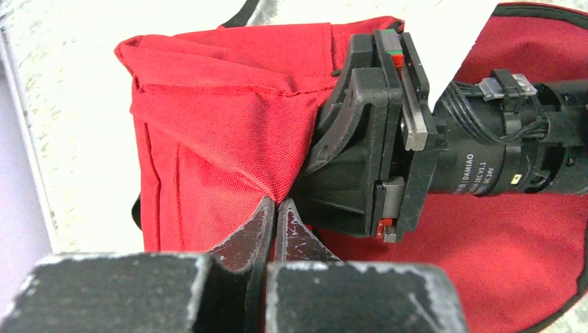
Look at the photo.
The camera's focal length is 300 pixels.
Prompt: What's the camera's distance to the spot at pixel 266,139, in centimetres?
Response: ~16.5 centimetres

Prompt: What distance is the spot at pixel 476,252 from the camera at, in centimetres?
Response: ~24.8 centimetres

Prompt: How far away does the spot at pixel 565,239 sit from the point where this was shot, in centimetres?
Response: ~23.7 centimetres

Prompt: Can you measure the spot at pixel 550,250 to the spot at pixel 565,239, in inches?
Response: ~0.5 inches

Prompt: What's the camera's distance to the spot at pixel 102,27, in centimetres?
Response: ~41.5 centimetres

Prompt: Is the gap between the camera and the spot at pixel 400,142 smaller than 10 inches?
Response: Yes

